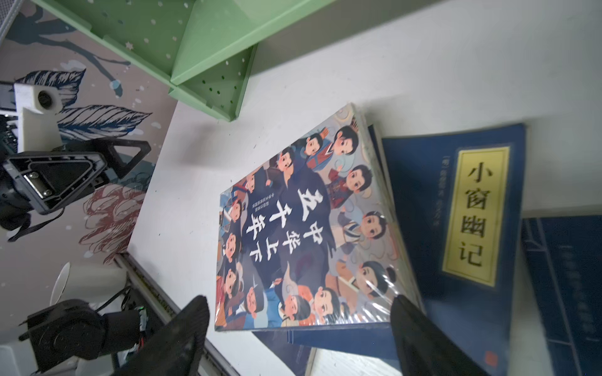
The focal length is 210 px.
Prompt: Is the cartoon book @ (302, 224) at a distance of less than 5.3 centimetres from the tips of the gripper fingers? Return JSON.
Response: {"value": false}

